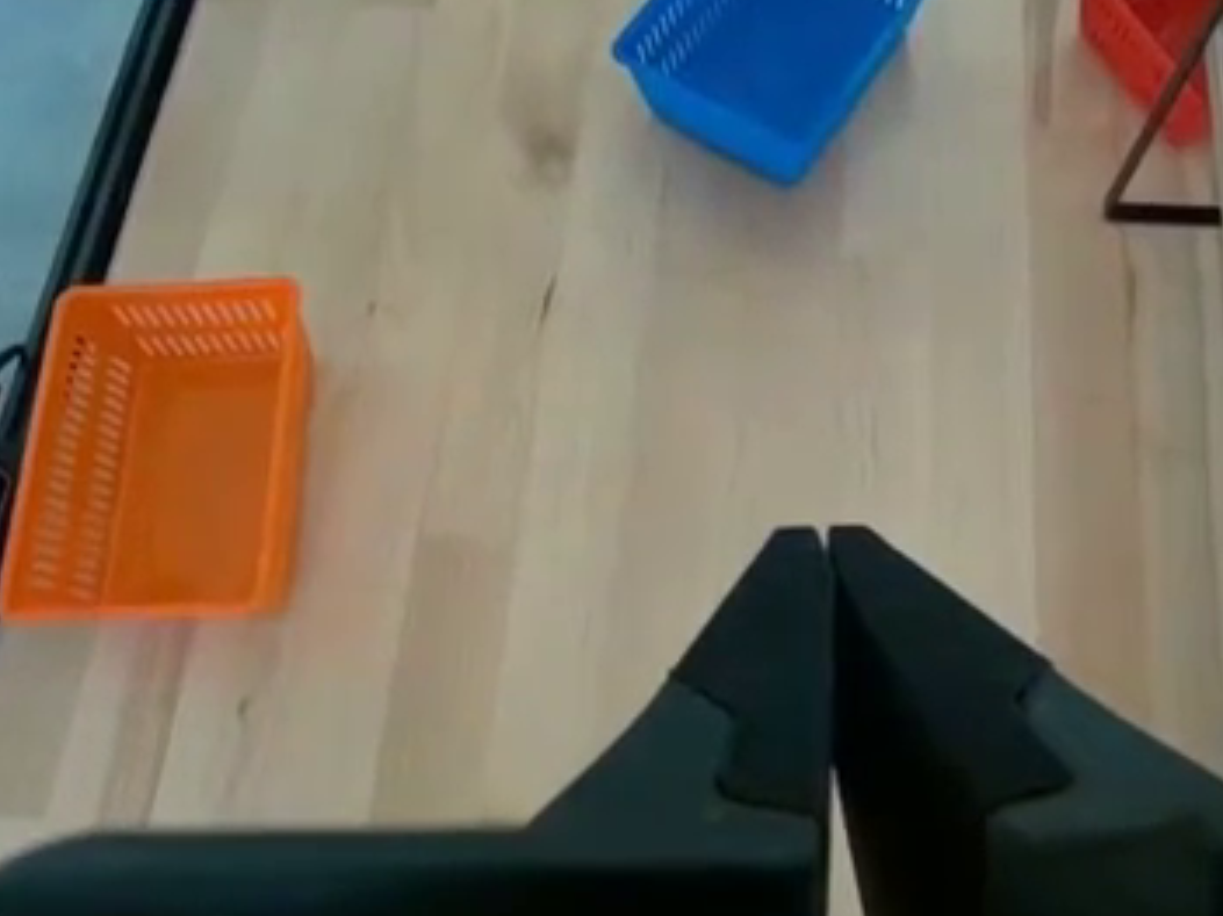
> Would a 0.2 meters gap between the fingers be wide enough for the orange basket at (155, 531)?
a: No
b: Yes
b: Yes
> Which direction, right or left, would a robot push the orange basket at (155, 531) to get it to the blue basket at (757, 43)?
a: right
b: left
a: right
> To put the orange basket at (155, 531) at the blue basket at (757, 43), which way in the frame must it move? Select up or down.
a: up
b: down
a: up
